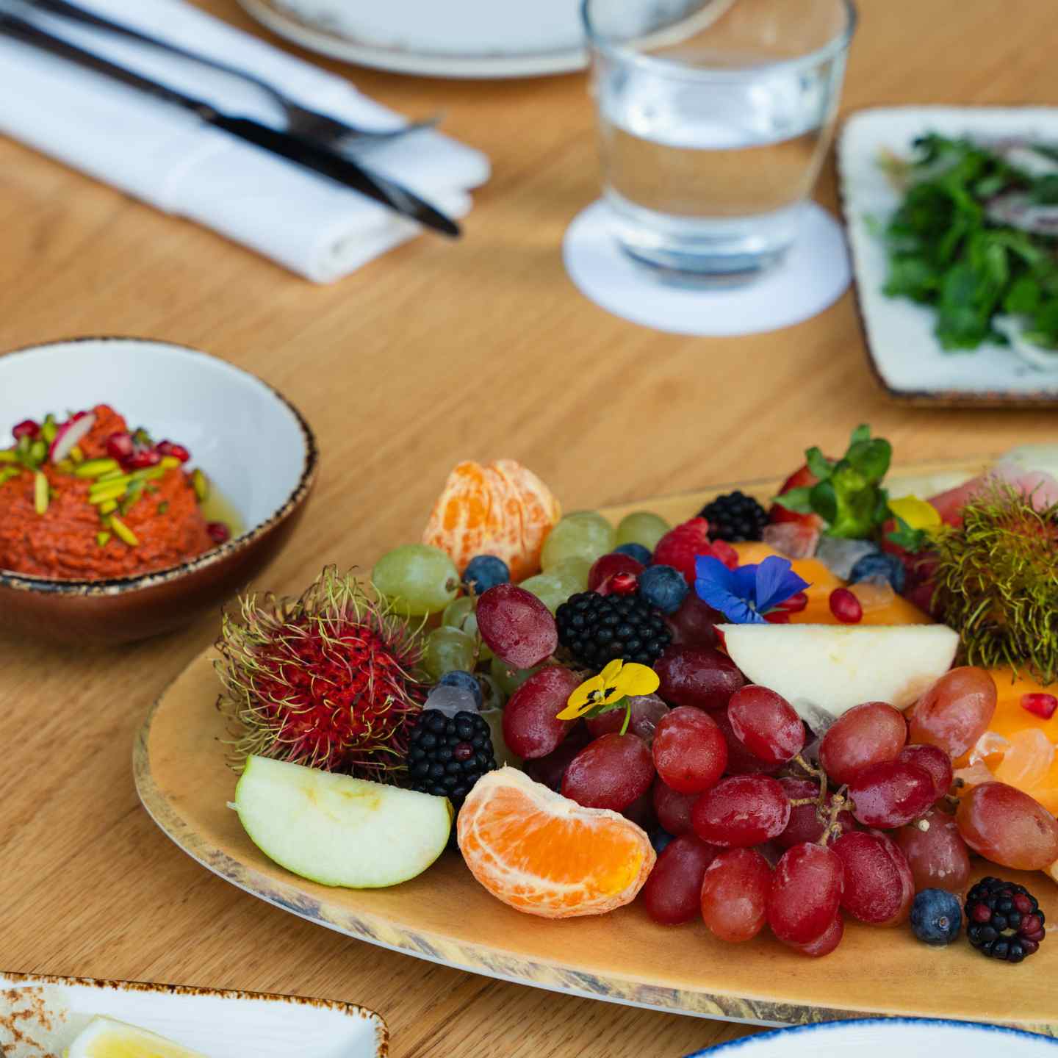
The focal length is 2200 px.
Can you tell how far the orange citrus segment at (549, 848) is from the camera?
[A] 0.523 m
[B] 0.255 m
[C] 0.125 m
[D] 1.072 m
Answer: [A]
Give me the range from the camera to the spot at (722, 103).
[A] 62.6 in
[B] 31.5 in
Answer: [B]
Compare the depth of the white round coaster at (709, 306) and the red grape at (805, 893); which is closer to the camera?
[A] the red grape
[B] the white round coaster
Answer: [A]
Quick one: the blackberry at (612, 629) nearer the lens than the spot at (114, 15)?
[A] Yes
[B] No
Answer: [A]
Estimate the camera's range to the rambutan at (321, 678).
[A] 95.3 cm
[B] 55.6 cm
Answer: [B]
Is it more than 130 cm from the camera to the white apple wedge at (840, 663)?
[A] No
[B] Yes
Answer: [A]
